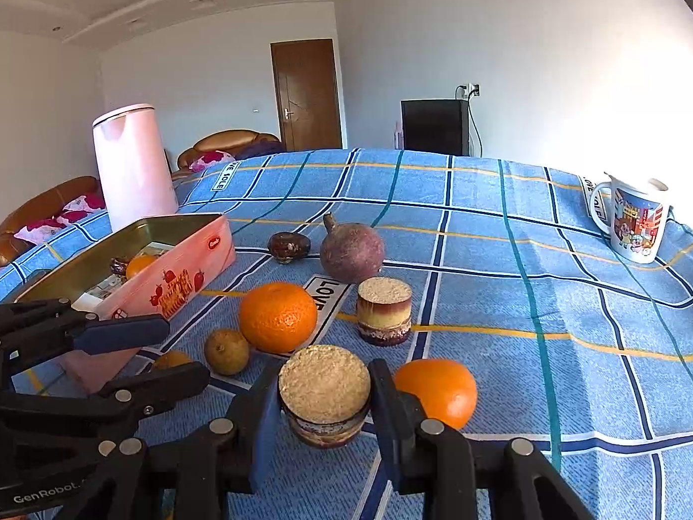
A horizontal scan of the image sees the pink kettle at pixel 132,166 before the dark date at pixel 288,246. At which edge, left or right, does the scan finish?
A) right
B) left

A

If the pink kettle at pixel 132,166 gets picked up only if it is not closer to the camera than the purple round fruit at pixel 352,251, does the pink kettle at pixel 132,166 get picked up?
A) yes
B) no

A

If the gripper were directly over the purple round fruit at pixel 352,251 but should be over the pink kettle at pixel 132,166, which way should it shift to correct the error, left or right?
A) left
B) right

A

